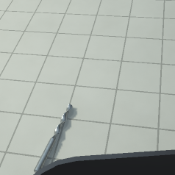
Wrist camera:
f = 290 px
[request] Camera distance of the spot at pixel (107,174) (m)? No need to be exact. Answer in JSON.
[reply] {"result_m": 0.26}
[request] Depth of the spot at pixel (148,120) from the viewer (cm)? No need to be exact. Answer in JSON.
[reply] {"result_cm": 32}
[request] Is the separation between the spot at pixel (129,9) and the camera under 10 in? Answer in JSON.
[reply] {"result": false}
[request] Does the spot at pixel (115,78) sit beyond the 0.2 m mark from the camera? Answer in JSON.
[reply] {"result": true}
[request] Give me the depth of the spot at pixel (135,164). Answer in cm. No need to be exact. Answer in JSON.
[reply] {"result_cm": 25}
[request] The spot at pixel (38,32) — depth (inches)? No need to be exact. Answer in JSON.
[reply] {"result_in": 18}
